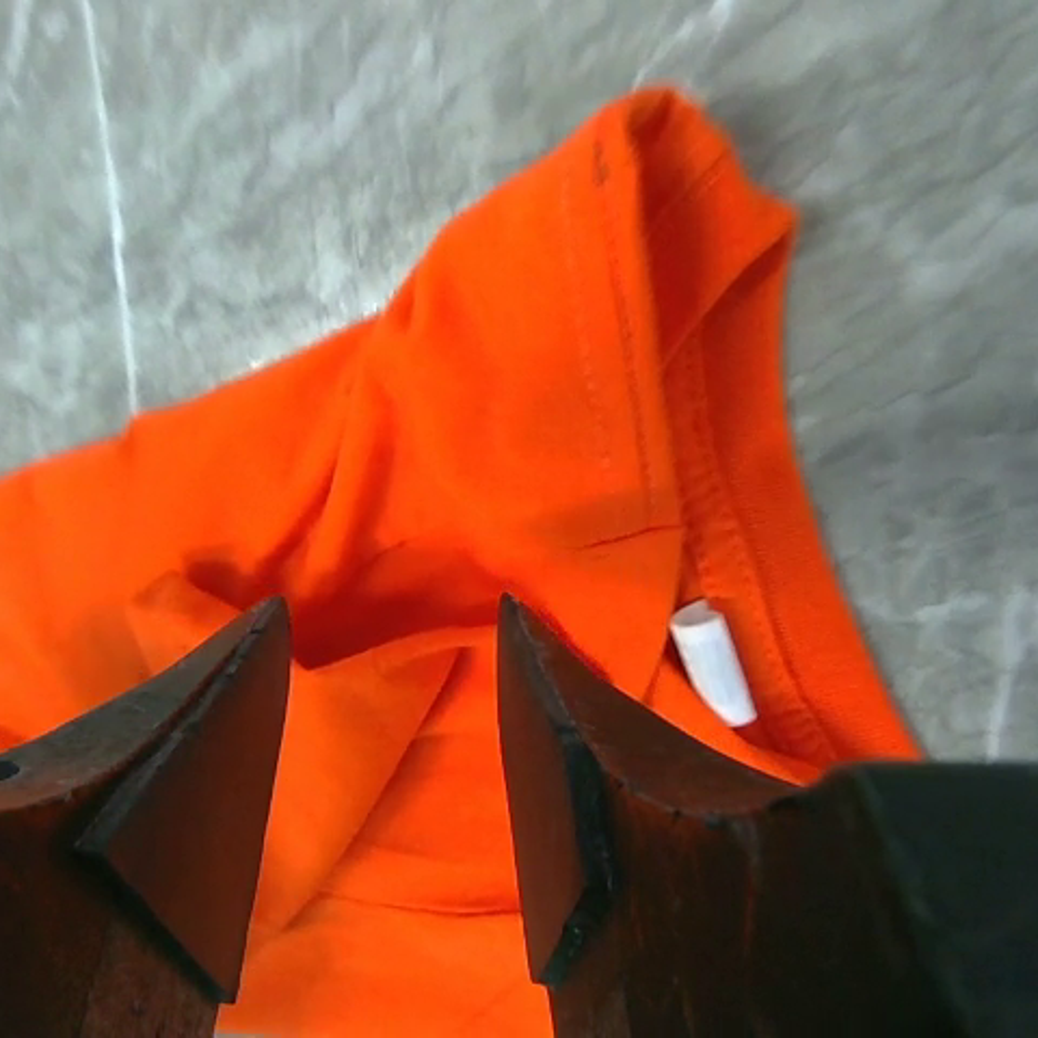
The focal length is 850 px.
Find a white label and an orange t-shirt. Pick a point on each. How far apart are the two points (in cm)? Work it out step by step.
White label: pixel (710, 660), depth ≈ 18.1 cm
Orange t-shirt: pixel (424, 433), depth ≈ 18.5 cm
Difference in the image plane ≈ 7.8 cm
Depth difference = 18.5 - 18.1 = 0.4 cm
Distance = sqrt(difference in the image plane^2 + depth difference^2) = sqrt(7.8^2 + 0.4^2) = 7.8 cm
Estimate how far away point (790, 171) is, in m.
0.17
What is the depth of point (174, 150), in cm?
22.6
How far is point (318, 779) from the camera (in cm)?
22.7
